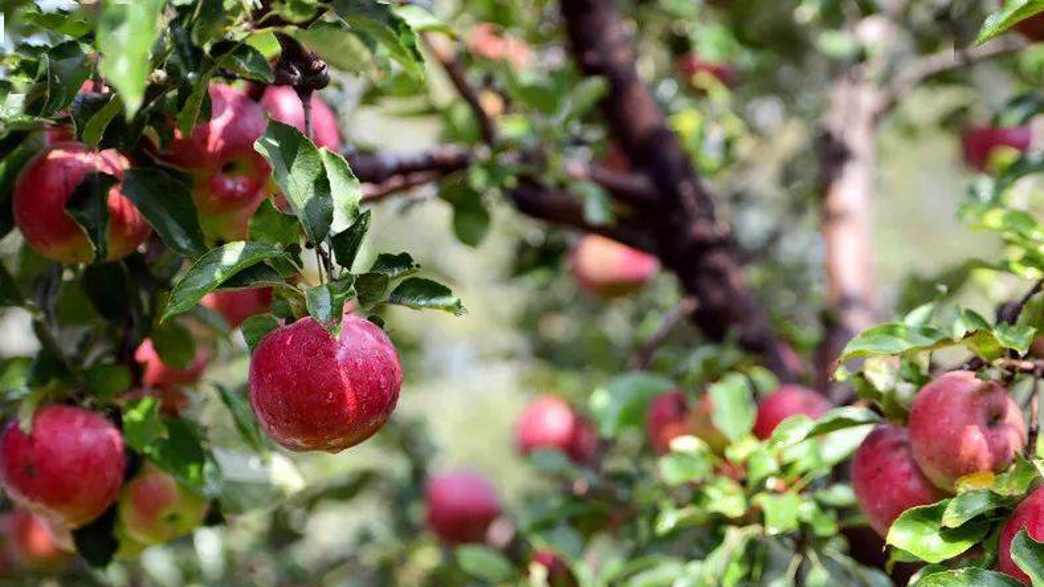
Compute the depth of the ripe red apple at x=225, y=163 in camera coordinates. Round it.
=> Approx. 93 cm.
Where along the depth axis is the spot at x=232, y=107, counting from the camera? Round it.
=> Approx. 93 cm.
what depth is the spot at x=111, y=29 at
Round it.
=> Approx. 73 cm.
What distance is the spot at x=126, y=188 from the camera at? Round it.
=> Approx. 88 cm.
